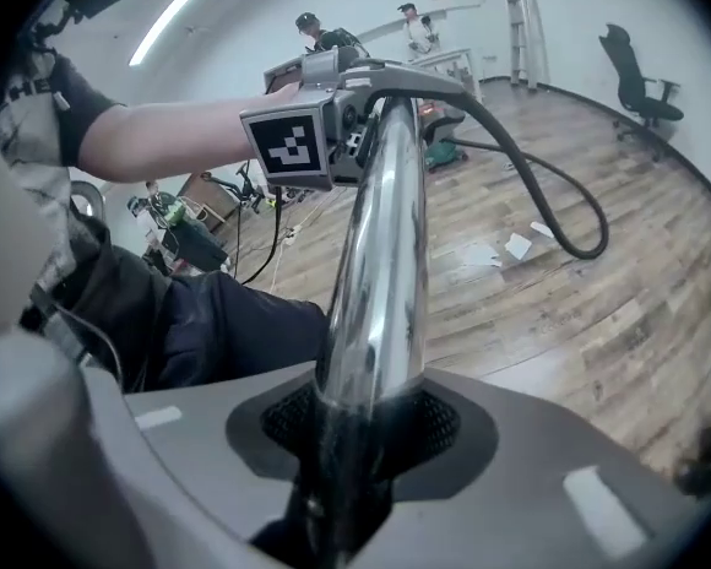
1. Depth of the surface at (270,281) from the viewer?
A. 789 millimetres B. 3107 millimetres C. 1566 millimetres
C.
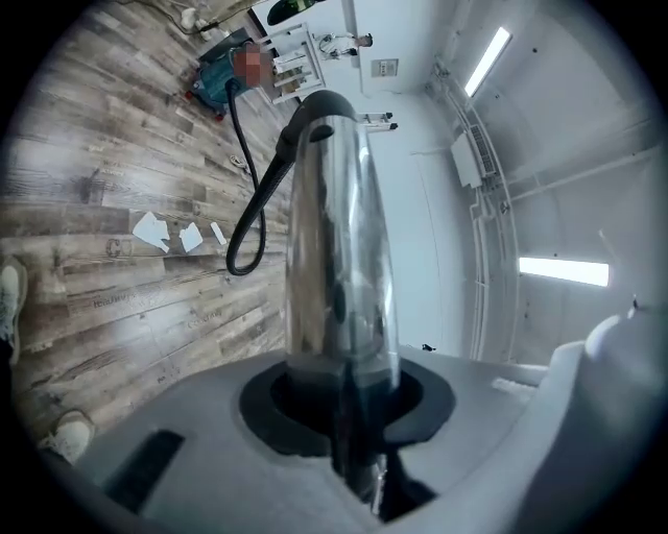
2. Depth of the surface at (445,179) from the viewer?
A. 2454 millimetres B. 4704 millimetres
A.
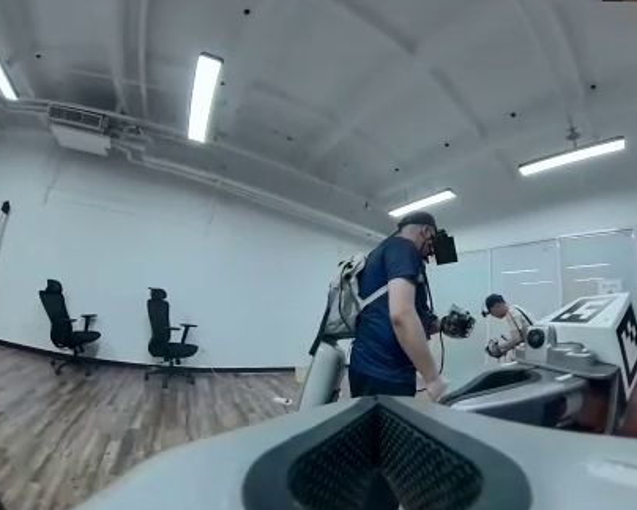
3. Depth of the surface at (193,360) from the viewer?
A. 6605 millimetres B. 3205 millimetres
B.
